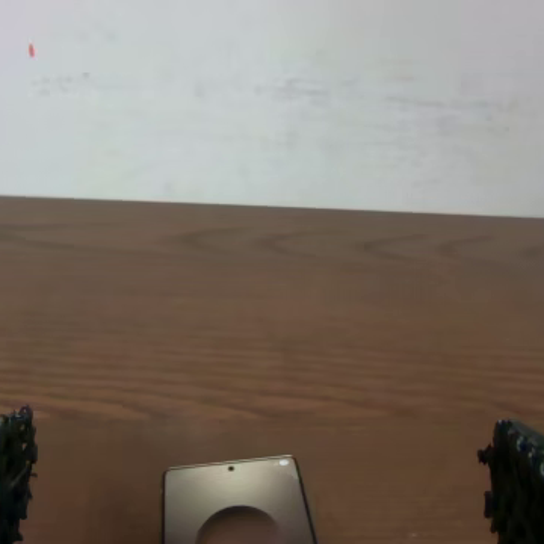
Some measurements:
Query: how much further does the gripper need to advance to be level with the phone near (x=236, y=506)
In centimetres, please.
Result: 11.1
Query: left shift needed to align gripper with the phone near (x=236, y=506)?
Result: Yes.
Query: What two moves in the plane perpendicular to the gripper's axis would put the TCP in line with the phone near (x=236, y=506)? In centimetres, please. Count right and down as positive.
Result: (-1.8, 15.8)
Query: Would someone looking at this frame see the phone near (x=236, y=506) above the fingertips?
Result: No.
